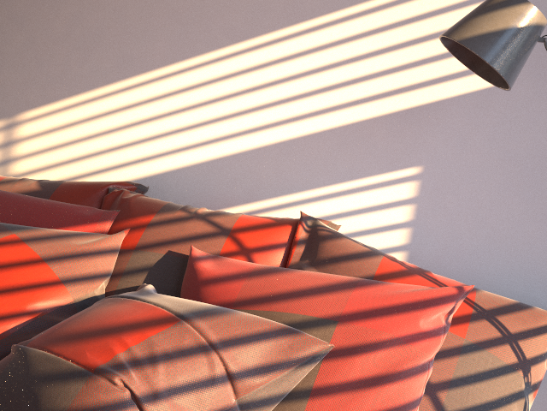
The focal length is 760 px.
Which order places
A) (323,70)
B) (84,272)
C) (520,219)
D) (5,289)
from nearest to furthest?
(5,289), (84,272), (520,219), (323,70)

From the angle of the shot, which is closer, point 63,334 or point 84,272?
point 63,334

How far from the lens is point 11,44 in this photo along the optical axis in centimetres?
286

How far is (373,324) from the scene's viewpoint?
1.68 m

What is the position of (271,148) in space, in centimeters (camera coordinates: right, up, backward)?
(-1, 18, -245)

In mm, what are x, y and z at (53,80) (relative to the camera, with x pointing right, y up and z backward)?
(-824, 466, -2784)

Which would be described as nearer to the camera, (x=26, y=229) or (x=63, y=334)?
(x=63, y=334)

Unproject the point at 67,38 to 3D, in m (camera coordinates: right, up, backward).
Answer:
(-0.77, 0.62, -2.77)

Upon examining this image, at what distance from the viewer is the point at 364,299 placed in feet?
5.71

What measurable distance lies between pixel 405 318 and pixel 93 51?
1.62 m

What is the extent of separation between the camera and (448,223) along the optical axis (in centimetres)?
224

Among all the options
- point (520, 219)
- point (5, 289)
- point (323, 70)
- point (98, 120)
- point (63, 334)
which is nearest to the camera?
point (63, 334)

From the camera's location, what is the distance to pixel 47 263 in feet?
6.49

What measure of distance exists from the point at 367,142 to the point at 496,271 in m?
0.53

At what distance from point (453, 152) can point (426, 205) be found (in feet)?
0.56

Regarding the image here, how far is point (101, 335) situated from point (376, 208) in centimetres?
106

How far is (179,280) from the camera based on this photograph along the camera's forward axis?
2.08m

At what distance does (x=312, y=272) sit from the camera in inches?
73.6

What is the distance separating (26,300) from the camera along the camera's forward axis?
188 centimetres

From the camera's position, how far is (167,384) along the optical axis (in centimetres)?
146

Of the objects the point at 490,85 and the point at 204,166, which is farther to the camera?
the point at 204,166

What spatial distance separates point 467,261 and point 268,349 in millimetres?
862

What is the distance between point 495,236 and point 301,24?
886 mm
